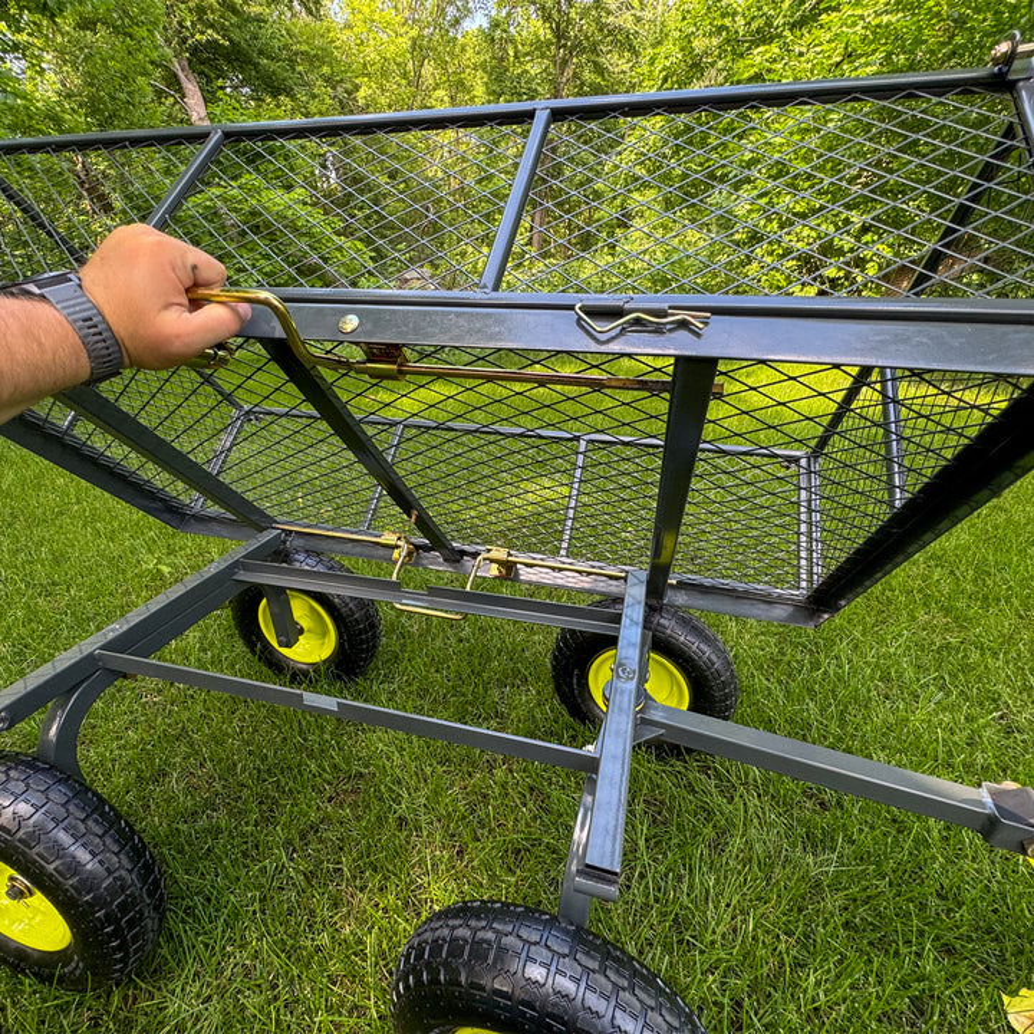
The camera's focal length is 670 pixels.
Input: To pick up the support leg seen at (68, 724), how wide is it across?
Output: Around 44 mm
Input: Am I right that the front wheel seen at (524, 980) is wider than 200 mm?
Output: No
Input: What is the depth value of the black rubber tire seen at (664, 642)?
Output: Around 1081 mm
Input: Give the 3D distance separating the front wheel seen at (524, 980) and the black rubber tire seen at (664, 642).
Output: Around 584 mm
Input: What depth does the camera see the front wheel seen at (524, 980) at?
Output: Around 583 mm
